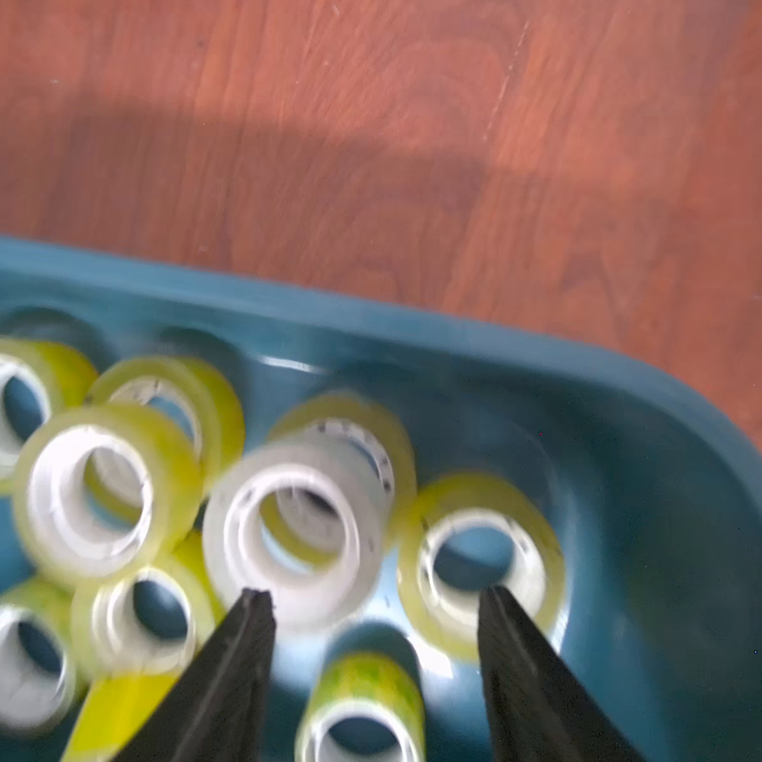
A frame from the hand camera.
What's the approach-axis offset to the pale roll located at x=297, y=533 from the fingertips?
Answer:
Roughly 3.1 cm.
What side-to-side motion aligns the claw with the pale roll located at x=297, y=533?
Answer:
Left by 2.6 cm.
